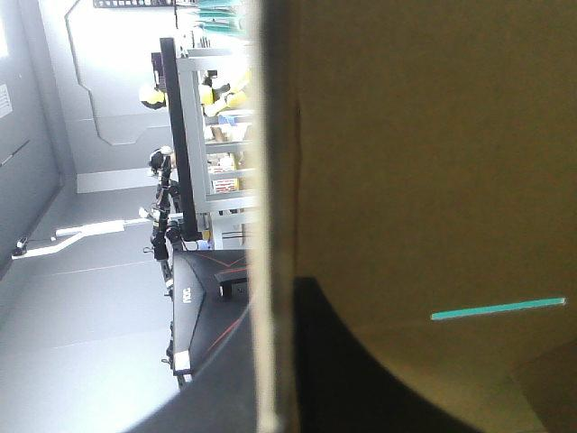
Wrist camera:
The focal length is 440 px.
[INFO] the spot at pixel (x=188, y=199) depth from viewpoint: 1896mm
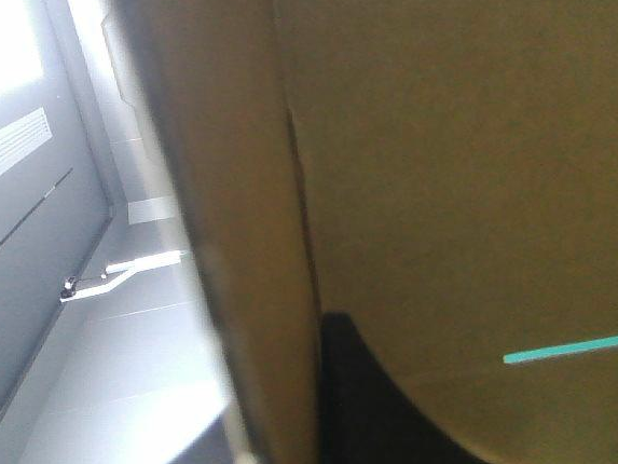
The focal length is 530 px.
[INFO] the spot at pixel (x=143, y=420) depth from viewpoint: 2906mm
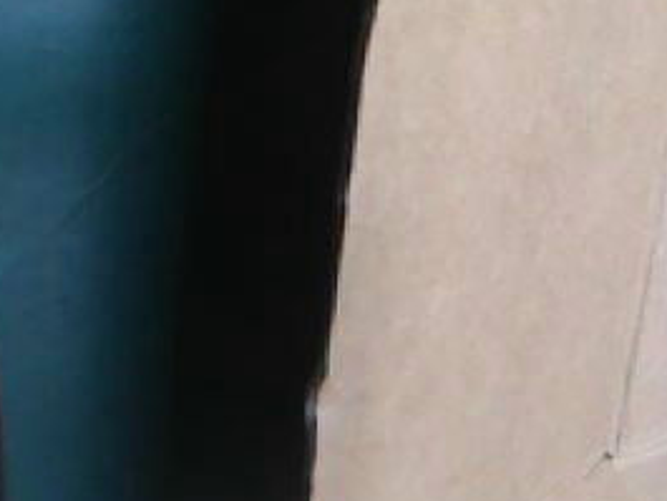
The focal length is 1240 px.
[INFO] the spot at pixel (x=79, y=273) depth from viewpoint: 158mm
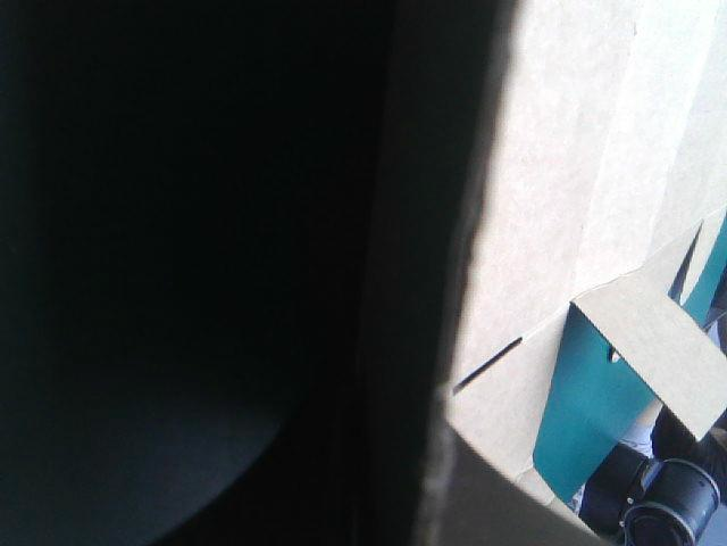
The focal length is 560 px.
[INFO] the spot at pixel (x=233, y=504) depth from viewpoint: 67mm
